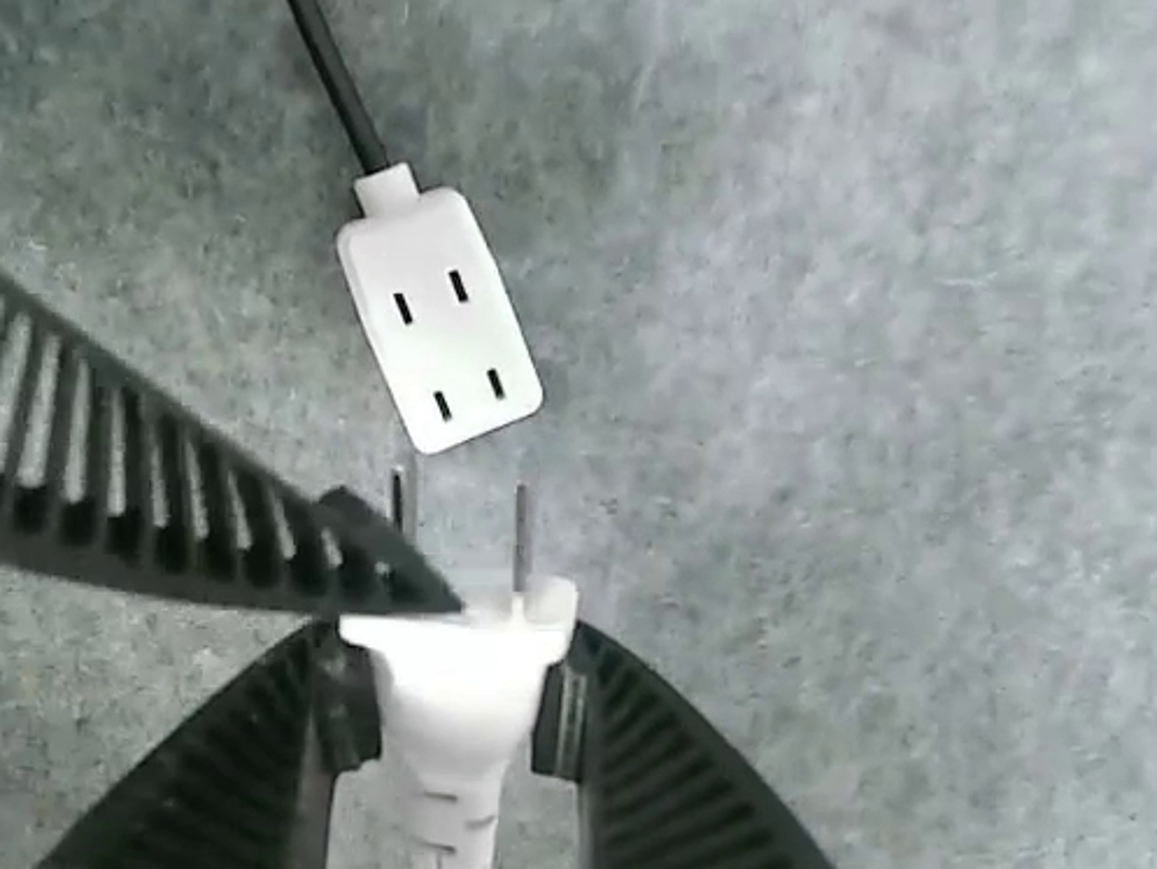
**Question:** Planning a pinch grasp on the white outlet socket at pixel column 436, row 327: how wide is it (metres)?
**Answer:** roughly 0.030 metres

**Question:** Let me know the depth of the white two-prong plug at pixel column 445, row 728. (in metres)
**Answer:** roughly 0.114 metres

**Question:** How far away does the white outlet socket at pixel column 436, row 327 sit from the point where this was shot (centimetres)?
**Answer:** roughly 21.4 centimetres

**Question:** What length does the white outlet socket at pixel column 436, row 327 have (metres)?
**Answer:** roughly 0.057 metres

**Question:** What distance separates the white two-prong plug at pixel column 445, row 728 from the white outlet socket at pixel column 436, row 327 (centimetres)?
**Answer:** roughly 11.6 centimetres

